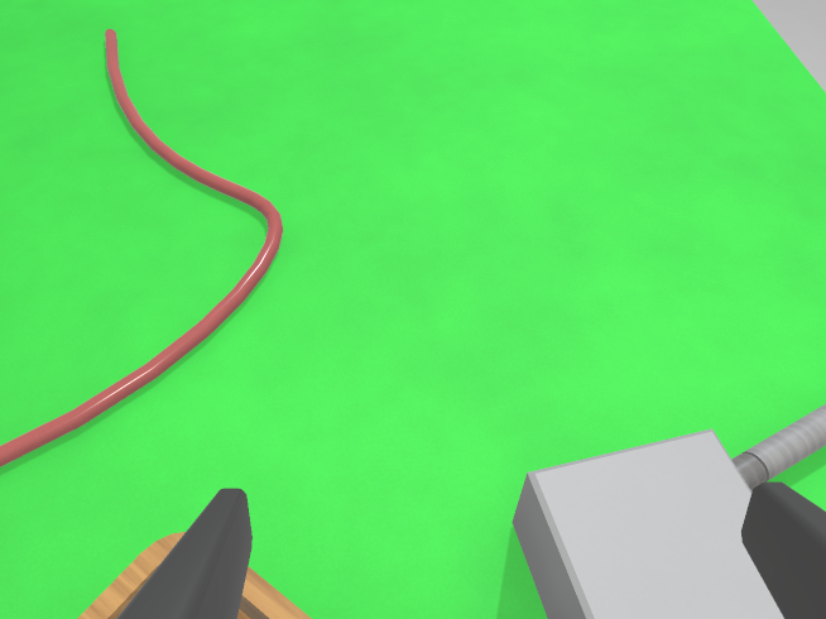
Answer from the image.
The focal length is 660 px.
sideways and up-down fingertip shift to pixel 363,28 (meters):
0.03 left, 0.06 up
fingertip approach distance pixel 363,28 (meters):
0.31
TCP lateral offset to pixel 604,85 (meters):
0.09 right
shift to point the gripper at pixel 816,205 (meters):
0.15 right, 0.00 up
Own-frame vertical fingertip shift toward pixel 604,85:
up
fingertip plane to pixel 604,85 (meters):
0.25
